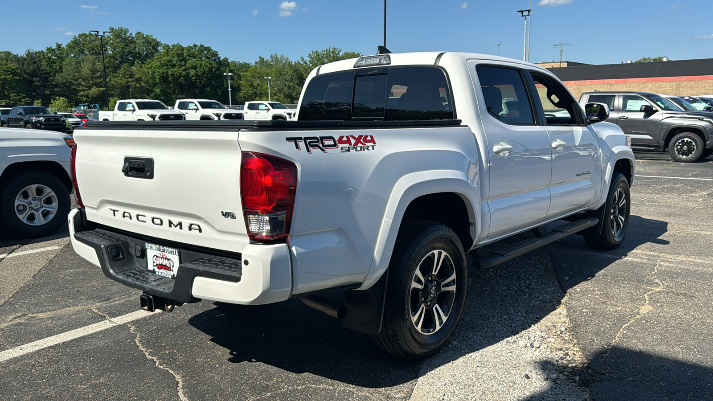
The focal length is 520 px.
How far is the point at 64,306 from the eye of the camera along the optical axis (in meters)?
4.29

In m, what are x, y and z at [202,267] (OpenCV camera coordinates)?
(-0.78, 0.34, 2.62)

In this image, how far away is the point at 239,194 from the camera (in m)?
2.46

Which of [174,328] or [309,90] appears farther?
[309,90]

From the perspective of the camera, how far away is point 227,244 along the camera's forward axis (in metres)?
2.60

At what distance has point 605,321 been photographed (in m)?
3.99

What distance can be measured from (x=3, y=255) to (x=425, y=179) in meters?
5.20

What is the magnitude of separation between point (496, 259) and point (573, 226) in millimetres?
1599

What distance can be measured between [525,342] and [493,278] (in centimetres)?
143

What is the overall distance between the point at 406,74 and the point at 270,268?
2.25 meters

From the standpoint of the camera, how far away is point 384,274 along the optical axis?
2.98 metres

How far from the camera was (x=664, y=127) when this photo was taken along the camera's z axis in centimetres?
1497

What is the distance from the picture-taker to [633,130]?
15484 mm

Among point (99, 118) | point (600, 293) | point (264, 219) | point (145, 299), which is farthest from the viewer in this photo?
point (99, 118)

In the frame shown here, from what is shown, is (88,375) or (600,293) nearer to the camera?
(88,375)

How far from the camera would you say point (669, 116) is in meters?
14.8

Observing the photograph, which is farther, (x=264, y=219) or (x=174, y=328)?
(x=174, y=328)

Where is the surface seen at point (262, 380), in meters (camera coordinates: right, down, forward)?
(-0.56, 1.07, 3.08)

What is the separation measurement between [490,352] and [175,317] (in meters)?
2.39

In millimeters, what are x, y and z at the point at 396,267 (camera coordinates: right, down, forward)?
(233, 389, 3033)

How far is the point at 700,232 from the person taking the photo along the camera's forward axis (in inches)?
273

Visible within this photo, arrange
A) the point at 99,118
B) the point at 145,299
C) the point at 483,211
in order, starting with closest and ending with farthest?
the point at 145,299
the point at 483,211
the point at 99,118

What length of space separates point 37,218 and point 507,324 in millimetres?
5846
